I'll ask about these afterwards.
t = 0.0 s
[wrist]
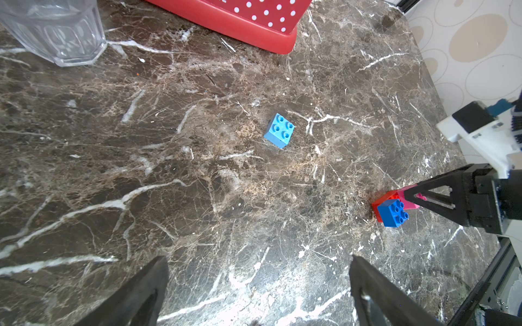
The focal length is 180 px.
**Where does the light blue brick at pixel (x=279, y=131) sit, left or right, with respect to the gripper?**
right

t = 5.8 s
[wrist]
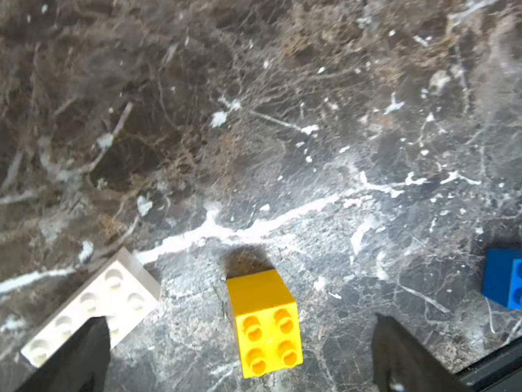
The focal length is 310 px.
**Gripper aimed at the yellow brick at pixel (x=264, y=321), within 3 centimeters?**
No

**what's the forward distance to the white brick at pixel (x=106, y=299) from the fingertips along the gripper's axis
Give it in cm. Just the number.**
5.1

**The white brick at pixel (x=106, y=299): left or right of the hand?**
left

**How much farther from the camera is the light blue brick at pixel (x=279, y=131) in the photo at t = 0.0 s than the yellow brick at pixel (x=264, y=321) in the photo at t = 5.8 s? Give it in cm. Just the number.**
9.2

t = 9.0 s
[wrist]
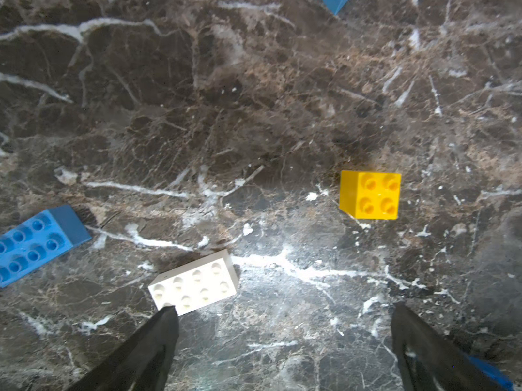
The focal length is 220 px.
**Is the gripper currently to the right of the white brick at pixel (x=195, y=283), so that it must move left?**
Yes

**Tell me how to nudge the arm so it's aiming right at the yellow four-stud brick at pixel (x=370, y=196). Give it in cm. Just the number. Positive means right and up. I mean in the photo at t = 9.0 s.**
6.2, 1.8

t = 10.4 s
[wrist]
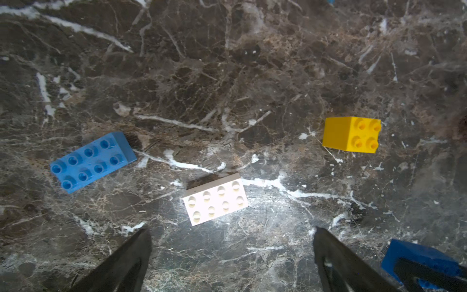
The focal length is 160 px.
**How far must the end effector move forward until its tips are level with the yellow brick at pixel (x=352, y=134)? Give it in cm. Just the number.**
8.3

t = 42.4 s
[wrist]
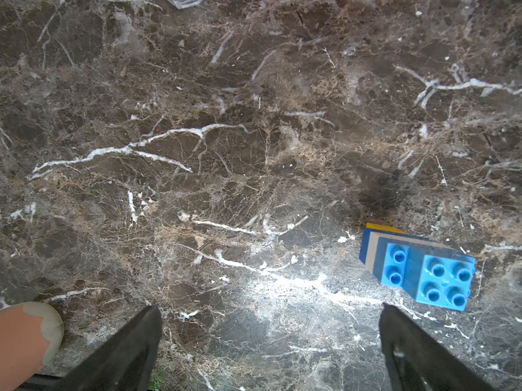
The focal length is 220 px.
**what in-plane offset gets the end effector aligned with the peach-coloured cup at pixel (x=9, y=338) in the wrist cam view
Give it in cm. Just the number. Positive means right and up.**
-30.1, -16.4

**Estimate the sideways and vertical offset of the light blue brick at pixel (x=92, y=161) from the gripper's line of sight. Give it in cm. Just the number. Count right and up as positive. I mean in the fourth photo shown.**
-13.3, 0.5

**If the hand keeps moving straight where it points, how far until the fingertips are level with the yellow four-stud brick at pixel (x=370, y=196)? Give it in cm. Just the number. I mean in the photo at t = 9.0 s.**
7.7

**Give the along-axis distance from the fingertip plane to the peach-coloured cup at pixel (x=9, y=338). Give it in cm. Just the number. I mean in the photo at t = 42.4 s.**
9.4

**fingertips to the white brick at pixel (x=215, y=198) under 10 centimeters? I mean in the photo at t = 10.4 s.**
Yes

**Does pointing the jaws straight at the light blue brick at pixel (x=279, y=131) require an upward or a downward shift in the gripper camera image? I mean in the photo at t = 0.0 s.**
up

